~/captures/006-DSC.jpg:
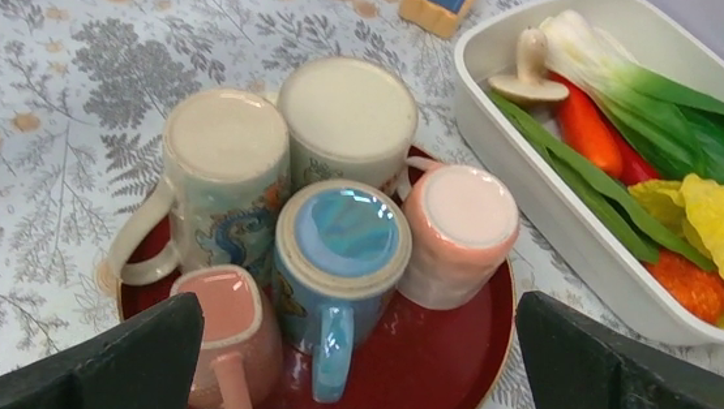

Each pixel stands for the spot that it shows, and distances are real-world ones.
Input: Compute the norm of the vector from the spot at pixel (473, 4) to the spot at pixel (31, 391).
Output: 68.4 cm
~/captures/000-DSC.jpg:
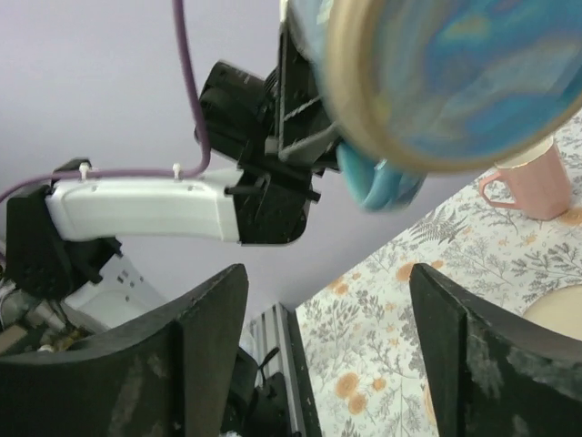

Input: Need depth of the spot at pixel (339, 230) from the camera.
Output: 81.5 cm
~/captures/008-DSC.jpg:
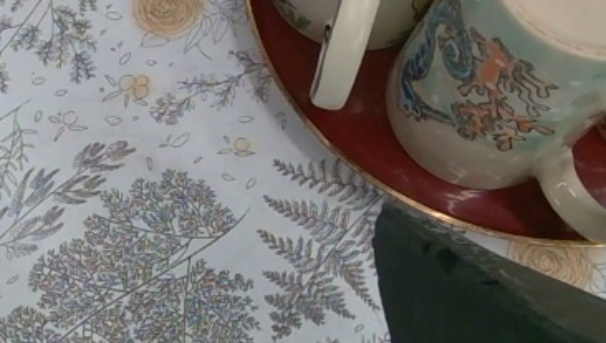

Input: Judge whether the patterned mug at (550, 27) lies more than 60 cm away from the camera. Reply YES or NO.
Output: NO
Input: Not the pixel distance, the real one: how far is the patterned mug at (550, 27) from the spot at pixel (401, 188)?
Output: 13.2 cm
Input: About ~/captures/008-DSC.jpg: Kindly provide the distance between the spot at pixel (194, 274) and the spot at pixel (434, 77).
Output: 14.9 cm
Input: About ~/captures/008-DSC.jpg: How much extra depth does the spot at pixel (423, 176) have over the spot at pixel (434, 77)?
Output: 5.8 cm
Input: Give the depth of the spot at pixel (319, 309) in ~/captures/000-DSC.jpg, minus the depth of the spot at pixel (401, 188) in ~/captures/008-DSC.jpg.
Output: 38.5 cm
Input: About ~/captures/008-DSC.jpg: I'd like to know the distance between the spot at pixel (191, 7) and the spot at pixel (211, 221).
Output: 12.3 cm
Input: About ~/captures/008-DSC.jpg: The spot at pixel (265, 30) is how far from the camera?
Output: 37.2 cm
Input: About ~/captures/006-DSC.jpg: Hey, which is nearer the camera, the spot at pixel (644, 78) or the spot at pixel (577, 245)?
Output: the spot at pixel (577, 245)
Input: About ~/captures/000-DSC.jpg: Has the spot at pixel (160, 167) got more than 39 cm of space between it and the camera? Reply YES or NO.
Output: YES
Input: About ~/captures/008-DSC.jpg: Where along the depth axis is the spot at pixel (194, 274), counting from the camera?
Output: 35.6 cm
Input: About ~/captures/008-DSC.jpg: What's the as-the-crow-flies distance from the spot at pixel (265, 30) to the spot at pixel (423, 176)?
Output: 10.8 cm
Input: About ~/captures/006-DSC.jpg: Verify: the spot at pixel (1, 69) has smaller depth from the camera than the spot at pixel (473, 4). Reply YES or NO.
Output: YES
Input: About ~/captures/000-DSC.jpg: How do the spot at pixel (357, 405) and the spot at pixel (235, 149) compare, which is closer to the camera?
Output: the spot at pixel (235, 149)
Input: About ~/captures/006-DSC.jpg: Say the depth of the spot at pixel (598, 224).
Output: 42.7 cm
